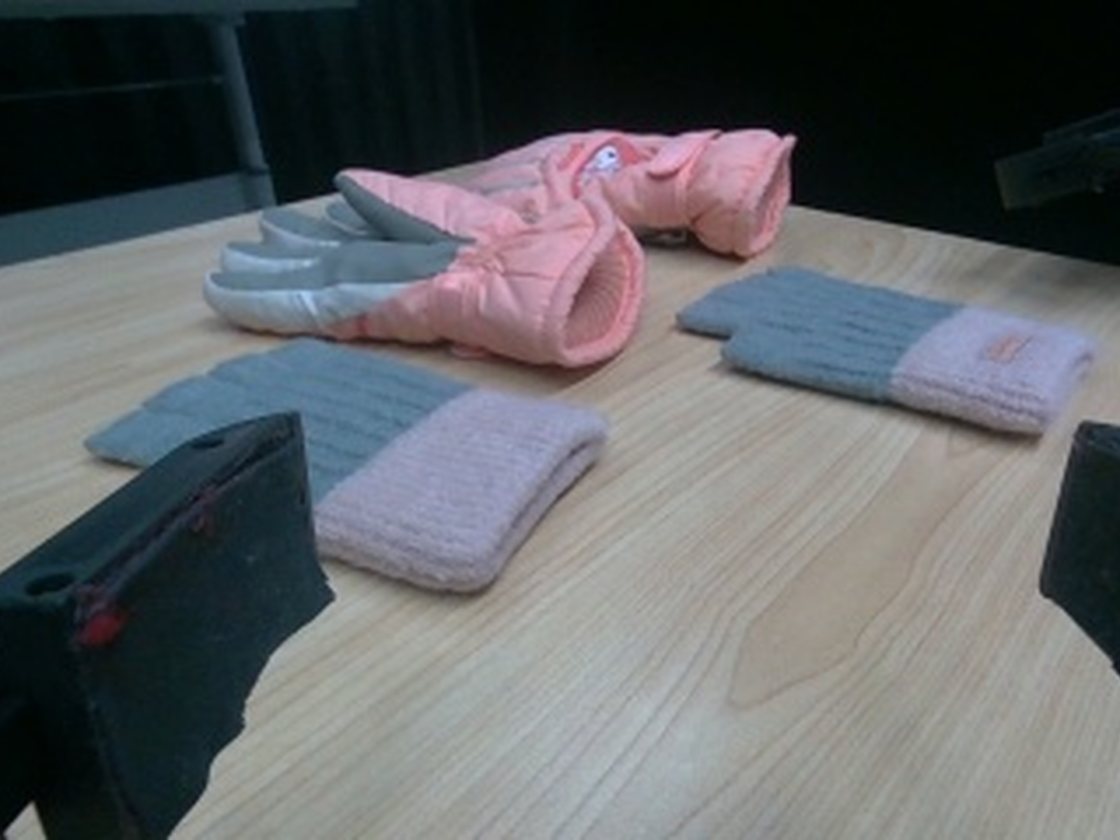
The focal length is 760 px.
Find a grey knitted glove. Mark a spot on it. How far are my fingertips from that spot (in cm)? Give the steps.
Where the fingertips would meet: at (677, 464), depth ~ 11.2 cm
Grey knitted glove: at (880, 344), depth ~ 29.0 cm
Ahead = object depth - fingertip depth = 29.0 - 11.2 = 17.8 cm
Right of the fingertips ~ 9.5 cm
Down from the fingertips ~ -3.5 cm
Distance = sqrt(ahead**2 + right**2 + down**2) = sqrt(17.8**2 + 9.5**2 + (-3.5)**2) = 20.5 cm
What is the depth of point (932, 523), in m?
0.21
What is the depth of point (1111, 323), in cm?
33.2
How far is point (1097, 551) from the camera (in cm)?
8.2
